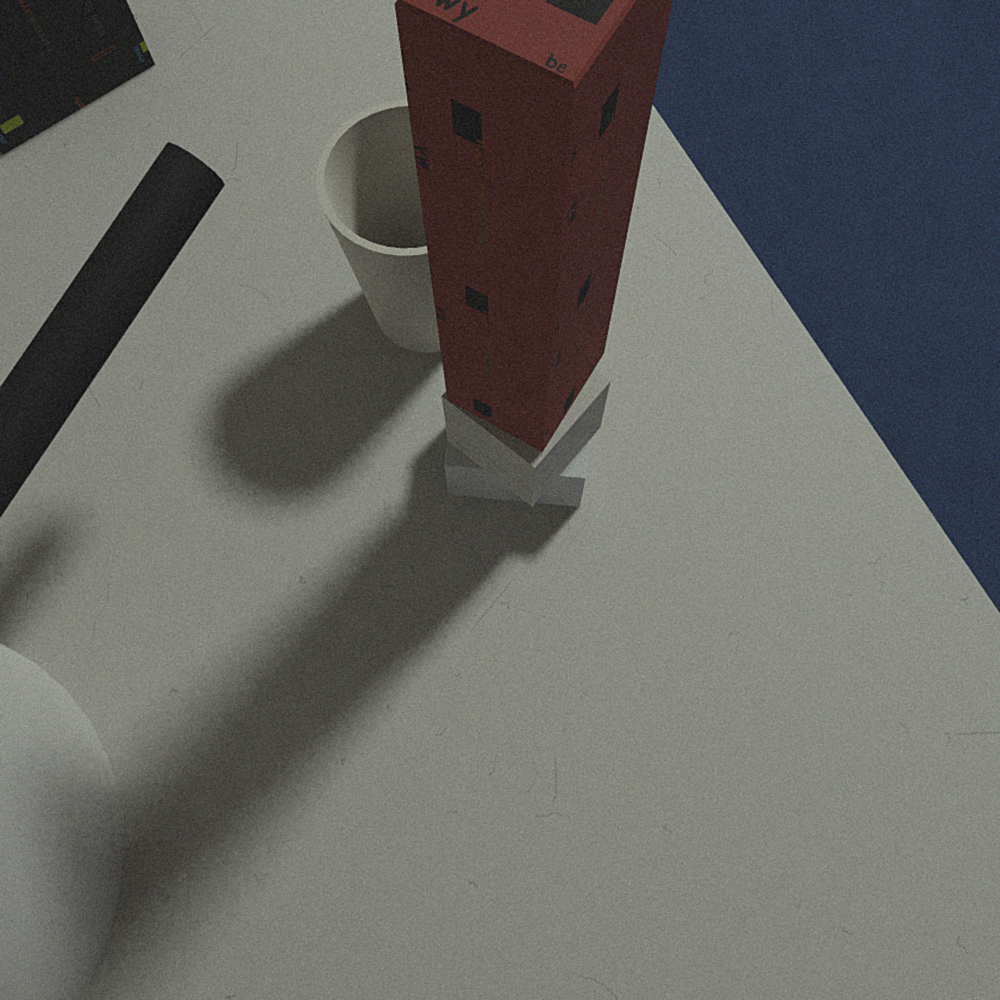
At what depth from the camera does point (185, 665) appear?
42.3 cm

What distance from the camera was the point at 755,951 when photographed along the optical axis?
38.7cm

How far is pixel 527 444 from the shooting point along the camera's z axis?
14.49 inches

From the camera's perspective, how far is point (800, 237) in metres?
0.789

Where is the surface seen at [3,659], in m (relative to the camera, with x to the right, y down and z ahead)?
(-0.178, 0.057, 0.371)

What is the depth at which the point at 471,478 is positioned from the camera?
1.389ft

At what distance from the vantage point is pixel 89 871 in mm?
365

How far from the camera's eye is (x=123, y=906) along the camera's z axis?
39.4 centimetres

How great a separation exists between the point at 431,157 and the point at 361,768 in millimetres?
255

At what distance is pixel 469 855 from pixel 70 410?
219mm

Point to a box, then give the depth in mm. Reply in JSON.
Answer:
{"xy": [527, 187], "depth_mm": 228}

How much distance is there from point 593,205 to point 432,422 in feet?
0.710

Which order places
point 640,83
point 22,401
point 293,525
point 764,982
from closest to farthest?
1. point 640,83
2. point 22,401
3. point 764,982
4. point 293,525

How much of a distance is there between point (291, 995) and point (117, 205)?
0.359 metres

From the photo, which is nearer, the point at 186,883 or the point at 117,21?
the point at 186,883

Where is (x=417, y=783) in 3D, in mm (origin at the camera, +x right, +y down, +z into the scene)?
(-32, 112, 408)

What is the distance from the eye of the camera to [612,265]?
12.17 inches

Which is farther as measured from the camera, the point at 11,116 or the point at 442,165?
the point at 11,116
